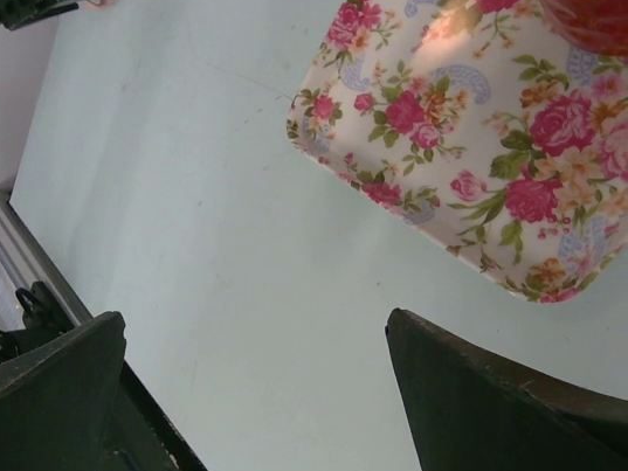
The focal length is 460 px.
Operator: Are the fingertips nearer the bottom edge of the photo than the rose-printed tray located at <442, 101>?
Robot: Yes
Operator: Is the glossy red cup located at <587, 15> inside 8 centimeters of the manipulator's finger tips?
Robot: No
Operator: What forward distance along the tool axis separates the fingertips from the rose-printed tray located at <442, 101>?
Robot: 16.8 centimeters
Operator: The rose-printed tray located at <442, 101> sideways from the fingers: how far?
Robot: Right by 11.2 centimeters
